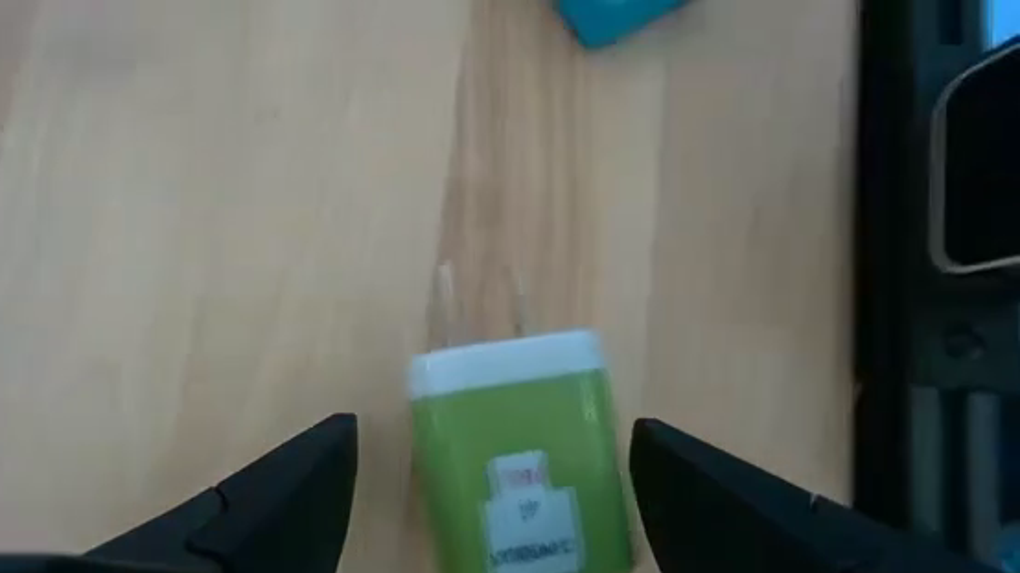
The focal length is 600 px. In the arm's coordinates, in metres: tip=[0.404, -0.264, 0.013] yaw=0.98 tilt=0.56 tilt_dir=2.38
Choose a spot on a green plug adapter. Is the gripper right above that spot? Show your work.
Green plug adapter: pixel (514, 411)
Spot straight below the gripper: (491, 441)
Offset right in the image ≈ 0.000 m
Offset up in the image ≈ 0.004 m
Image right, in the arm's axes = (cos(yaw), sin(yaw)) = (cos(0.98), sin(0.98)) = (0.557, 0.830)
Image up, in the arm's axes = (-sin(yaw), cos(yaw)) = (-0.830, 0.557)
Move = offset right × image right + offset up × image up = 0.000 × (0.557, 0.830) + 0.004 × (-0.830, 0.557) = (-0.003, 0.002) m
Goal = tip + move = (0.404, -0.264) + (-0.003, 0.002) = (0.401, -0.262) m
Distance to move = √((-0.003)² + 0.002²) = 0.004 m
Lined up (within 0.02 m)? 0.004 < 0.02, so yes
